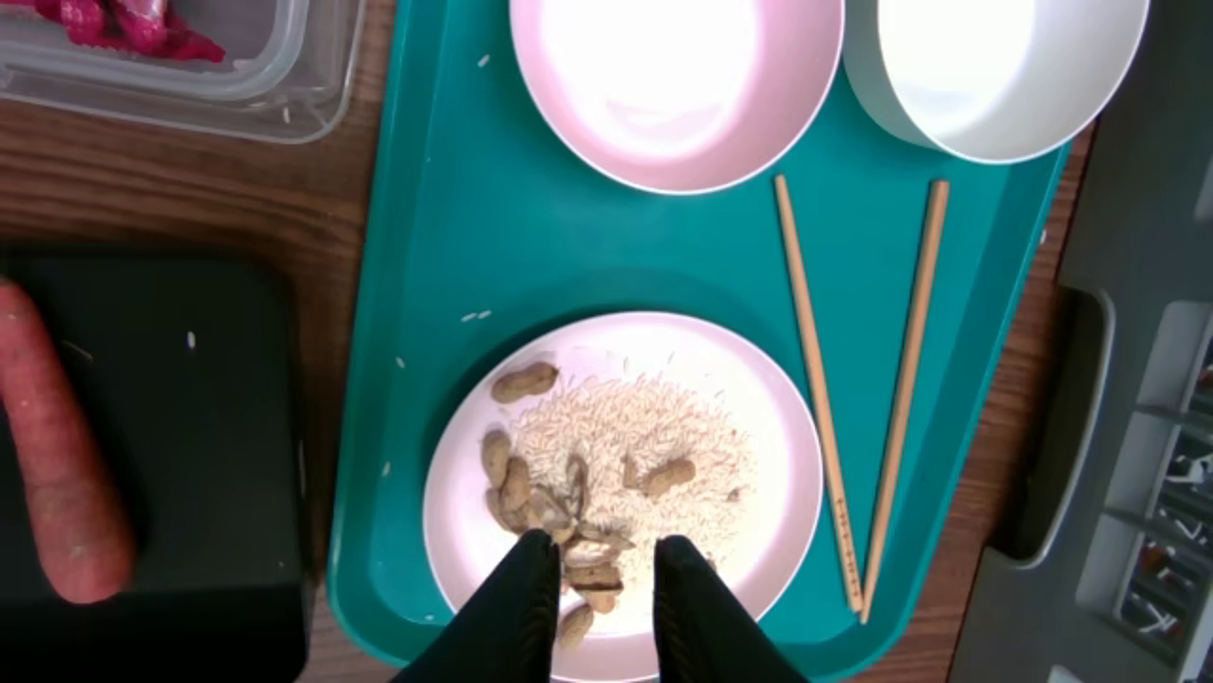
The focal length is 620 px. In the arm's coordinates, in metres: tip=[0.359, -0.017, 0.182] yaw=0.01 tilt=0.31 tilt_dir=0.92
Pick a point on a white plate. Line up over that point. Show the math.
White plate: pixel (630, 344)
Going straight down, the gripper lands at: (525, 331)
Offset right in the image ≈ 0.046 m
Offset up in the image ≈ -0.006 m
Image right, in the arm's axes = (cos(yaw), sin(yaw)) = (cos(0.01), sin(0.01)) = (1.000, 0.010)
Image up, in the arm's axes = (-sin(yaw), cos(yaw)) = (-0.010, 1.000)
Move = offset right × image right + offset up × image up = 0.046 × (1.000, 0.010) + (-0.006) × (-0.010, 1.000) = (0.046, -0.006) m
New position = tip + move = (0.359, -0.017) + (0.046, -0.006) = (0.405, -0.023) m
Distance to move = √(0.046² + (-0.006)²) = 0.046 m
Lined up before the move (within 0.02 m)? 0.046 ≥ 0.02, so no
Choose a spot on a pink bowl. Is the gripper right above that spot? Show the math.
Pink bowl: pixel (679, 84)
Going straight down, the gripper lands at: (525, 331)
Offset right in the image ≈ 0.064 m
Offset up in the image ≈ 0.104 m
Image right, in the arm's axes = (cos(yaw), sin(yaw)) = (cos(0.01), sin(0.01)) = (1.000, 0.010)
Image up, in the arm's axes = (-sin(yaw), cos(yaw)) = (-0.010, 1.000)
Move = offset right × image right + offset up × image up = 0.064 × (1.000, 0.010) + 0.104 × (-0.010, 1.000) = (0.063, 0.105) m
New position = tip + move = (0.359, -0.017) + (0.063, 0.105) = (0.422, 0.088) m
Distance to move = √(0.063² + 0.105²) = 0.122 m
Lined up (within 0.02 m)? 0.122 ≥ 0.02, so no
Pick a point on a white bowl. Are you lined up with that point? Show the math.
White bowl: pixel (982, 76)
Going straight down, the gripper lands at: (525, 331)
Offset right in the image ≈ 0.209 m
Offset up in the image ≈ 0.116 m
Image right, in the arm's axes = (cos(yaw), sin(yaw)) = (cos(0.01), sin(0.01)) = (1.000, 0.010)
Image up, in the arm's axes = (-sin(yaw), cos(yaw)) = (-0.010, 1.000)
Move = offset right × image right + offset up × image up = 0.209 × (1.000, 0.010) + 0.116 × (-0.010, 1.000) = (0.208, 0.118) m
New position = tip + move = (0.359, -0.017) + (0.208, 0.118) = (0.567, 0.101) m
Distance to move = √(0.208² + 0.118²) = 0.239 m
Lined up (within 0.02 m)? 0.239 ≥ 0.02, so no
